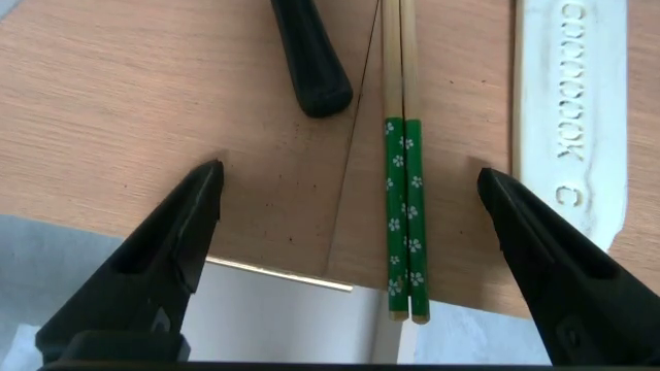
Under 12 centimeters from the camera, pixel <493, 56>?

No.

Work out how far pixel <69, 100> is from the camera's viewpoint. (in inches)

5.6 inches.

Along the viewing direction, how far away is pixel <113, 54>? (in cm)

14.8 centimeters.

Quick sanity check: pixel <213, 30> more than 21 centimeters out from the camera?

No.

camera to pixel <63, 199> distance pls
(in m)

0.137 meters.

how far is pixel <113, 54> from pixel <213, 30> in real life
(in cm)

4.5 centimeters.

